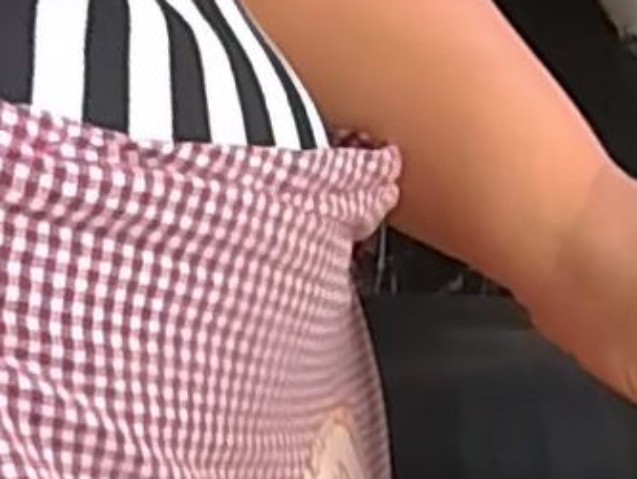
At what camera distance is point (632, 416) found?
42.9cm

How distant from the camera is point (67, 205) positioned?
8.32 inches

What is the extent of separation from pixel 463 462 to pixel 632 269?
0.16 meters

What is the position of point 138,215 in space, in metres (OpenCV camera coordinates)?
(-0.032, -0.004, 0.222)

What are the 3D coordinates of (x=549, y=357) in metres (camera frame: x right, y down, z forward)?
(0.091, 0.047, 0.443)

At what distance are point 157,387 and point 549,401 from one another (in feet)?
0.79

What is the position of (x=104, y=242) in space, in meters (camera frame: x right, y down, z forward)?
(-0.038, 0.001, 0.219)

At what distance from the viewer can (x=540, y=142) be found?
0.31 metres

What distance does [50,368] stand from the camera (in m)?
0.21

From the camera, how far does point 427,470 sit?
439 millimetres

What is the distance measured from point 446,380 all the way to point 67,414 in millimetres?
251

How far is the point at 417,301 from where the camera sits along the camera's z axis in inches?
17.90

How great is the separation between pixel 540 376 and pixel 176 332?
0.24 meters

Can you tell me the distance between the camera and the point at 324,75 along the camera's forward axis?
312mm

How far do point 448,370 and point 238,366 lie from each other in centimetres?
20.9

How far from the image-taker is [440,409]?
1.459 feet

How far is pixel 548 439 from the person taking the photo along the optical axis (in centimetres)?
43.5
